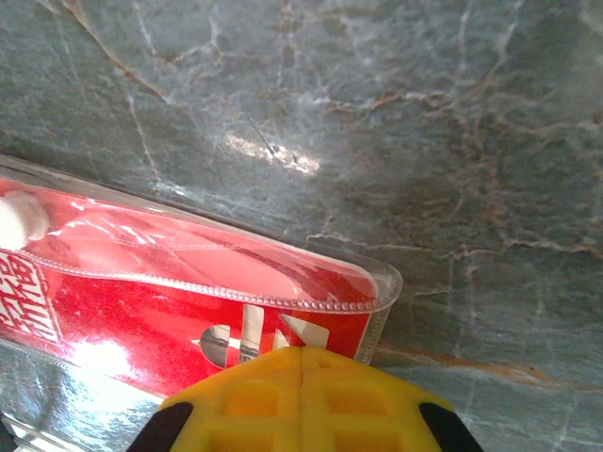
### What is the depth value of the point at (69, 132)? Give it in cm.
About 7.8cm from the camera.

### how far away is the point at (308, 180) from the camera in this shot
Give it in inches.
2.6in, roughly.

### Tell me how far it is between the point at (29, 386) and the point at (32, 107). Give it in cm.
It comes to 16.1cm.

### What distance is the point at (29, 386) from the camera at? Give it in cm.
17.6cm from the camera.

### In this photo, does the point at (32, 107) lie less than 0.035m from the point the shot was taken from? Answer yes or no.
no

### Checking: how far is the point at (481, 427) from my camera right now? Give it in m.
Estimated at 0.086m.

